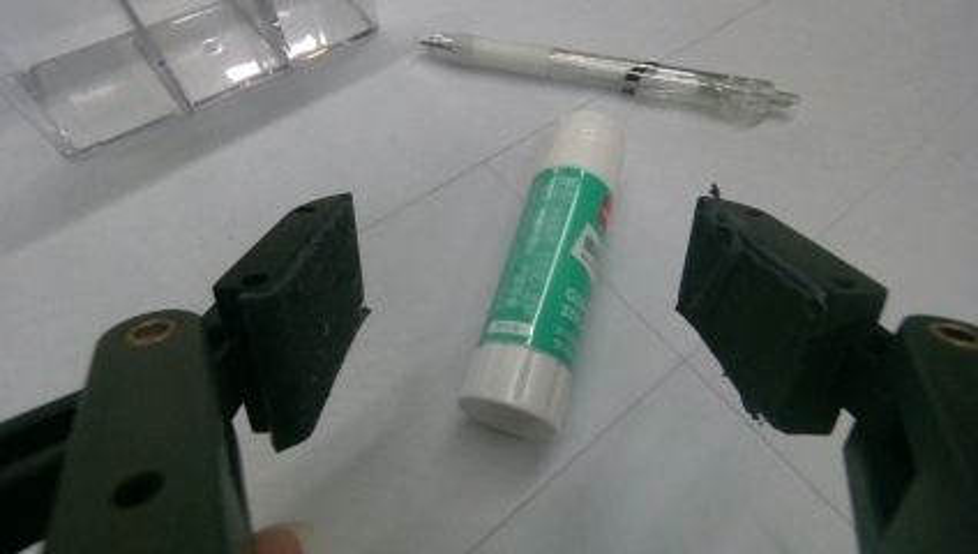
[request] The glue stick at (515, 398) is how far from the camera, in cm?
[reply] About 11.4 cm
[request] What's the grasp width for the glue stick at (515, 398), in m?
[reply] About 0.022 m
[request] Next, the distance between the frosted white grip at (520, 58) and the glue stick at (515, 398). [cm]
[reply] About 13.8 cm
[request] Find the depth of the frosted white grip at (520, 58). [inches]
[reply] About 7.7 in
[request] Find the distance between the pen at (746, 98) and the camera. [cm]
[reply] About 19.4 cm
